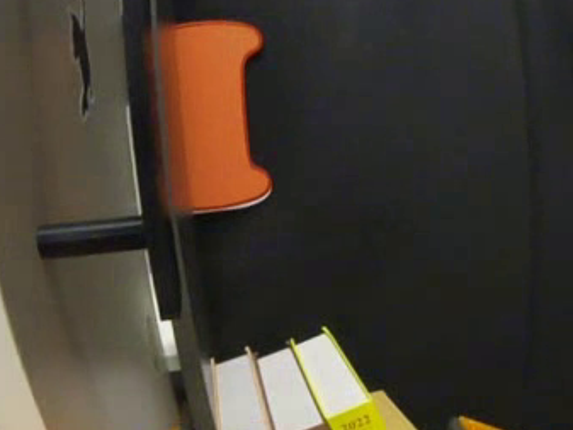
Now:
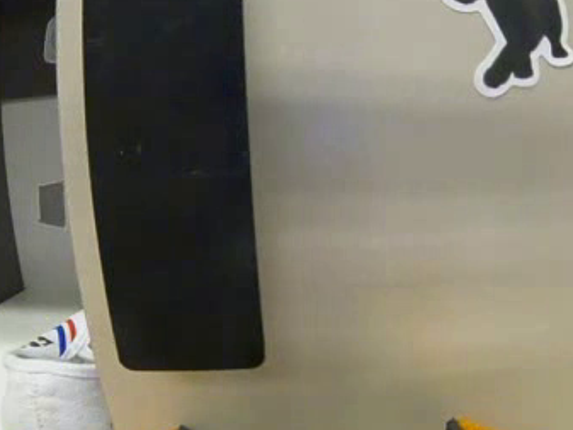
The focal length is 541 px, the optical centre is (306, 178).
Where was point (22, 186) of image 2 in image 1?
out of view
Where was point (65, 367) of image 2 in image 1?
out of view
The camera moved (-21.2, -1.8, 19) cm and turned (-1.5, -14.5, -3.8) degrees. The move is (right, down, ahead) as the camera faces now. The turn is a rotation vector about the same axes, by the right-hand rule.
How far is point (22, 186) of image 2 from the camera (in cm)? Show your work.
Same point in image 1: out of view, so can't triangulate
Depth by eye ≈ 48.0 cm
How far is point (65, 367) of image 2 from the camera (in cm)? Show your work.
Same point in image 1: out of view, so can't triangulate
Depth by eye ≈ 19.3 cm
